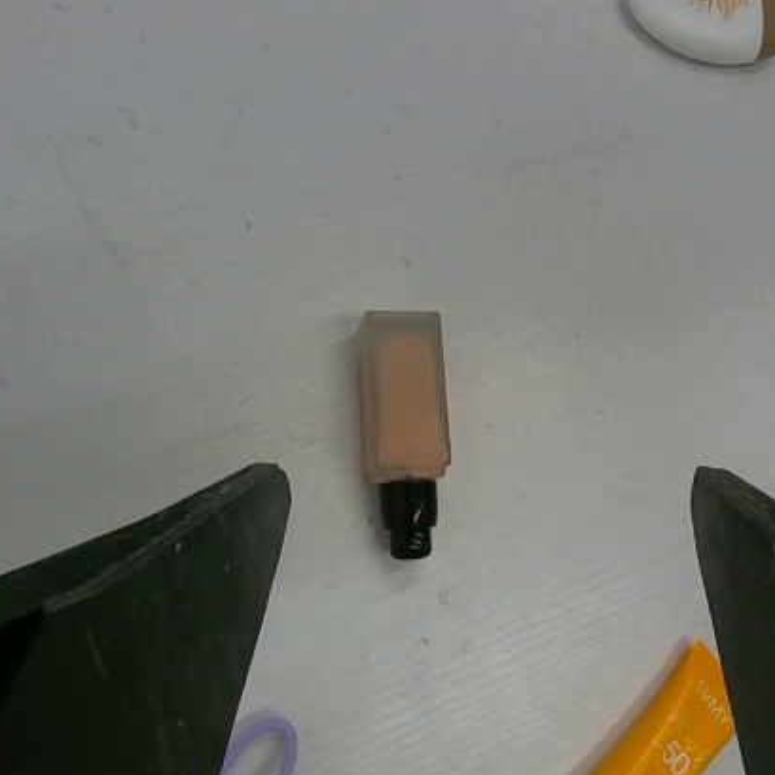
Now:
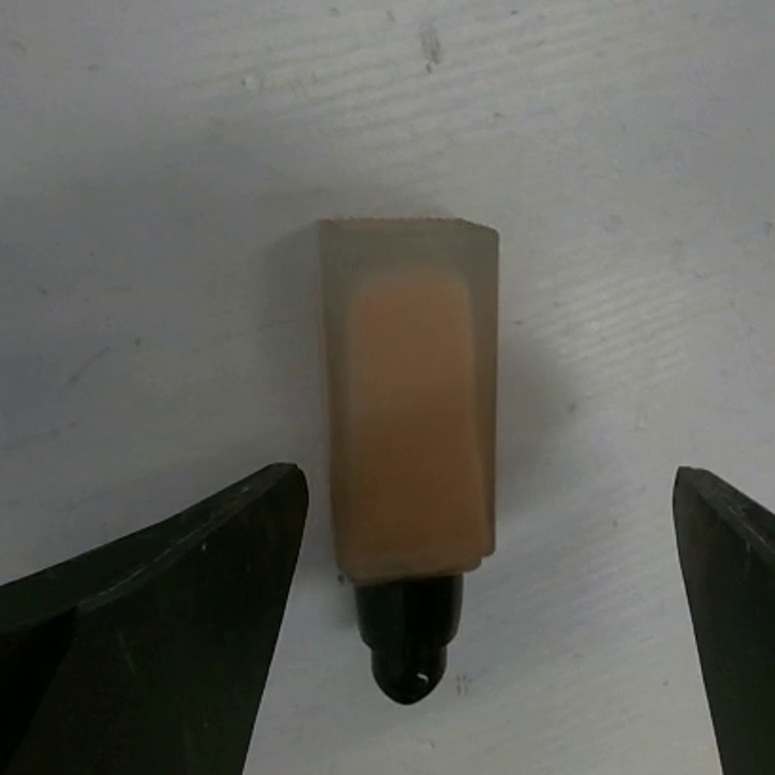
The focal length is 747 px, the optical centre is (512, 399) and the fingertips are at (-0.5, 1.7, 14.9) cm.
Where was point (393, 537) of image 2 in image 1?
[399, 450]
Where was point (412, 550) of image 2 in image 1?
[409, 459]
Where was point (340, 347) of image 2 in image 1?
[373, 366]
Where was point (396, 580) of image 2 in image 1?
[401, 480]
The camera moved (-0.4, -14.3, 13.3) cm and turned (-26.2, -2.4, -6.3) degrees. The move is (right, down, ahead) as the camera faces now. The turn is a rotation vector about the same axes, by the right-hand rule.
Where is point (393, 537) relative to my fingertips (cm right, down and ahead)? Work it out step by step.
Same point in image 1: (399, 450)
Lens distortion: small
Corrected for the turn = (399, 450) rotated by (26.2, 2.4, 6.3) degrees = (438, 82)
Disparity in y = 82 - 537 = -455 px
Pixels from centre = 82 - 399 = -317 px
Depth = (focal length * move down - pixels from centre * move ahead) / disparity = (747 * (-14.3) - (-317) * 13.3) / (-455) = (-10682.1 - (-4216.1)) / (-455) = -6466 / (-455) = 14.2 cm
Right of the camera = (x - centre x) * depth / focal length = (393 - 512) * 14.2 / 747 = -2.3 cm
Down from the camera = (y - centre y) * depth / focal length = (537 - 399) * 14.2 / 747 = 2.6 cm
From the fingertips = (right, down, depth) - fingertips = (-2.3, 2.6, 14.2) - (-0.5, 1.7, 14.9) = (-1.8, 0.9, -0.7) cm
If I closed now, would that point be between the fingertips? yes
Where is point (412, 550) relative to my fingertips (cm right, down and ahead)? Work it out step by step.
Same point in image 1: (409, 459)
Lens distortion: small
Corrected for the turn = (409, 459) rotated by (26.2, 2.4, 6.3) degrees = (448, 93)
Disparity in y = 93 - 550 = -457 px
Pixels from centre = 93 - 399 = -306 px
Depth = (focal length * move down - pixels from centre * move ahead) / disparity = (747 * (-14.3) - (-306) * 13.3) / (-457) = (-10682.1 - (-4069.8)) / (-457) = -6612.3 / (-457) = 14.5 cm
Right of the camera = (x - centre x) * depth / focal length = (412 - 512) * 14.5 / 747 = -1.9 cm
Down from the camera = (y - centre y) * depth / focal length = (550 - 399) * 14.5 / 747 = 2.9 cm
From the fingertips = (right, down, depth) - fingertips = (-1.9, 2.9, 14.5) - (-0.5, 1.7, 14.9) = (-1.4, 1.2, -0.4) cm
If I closed now, would that point be between the fingertips? yes
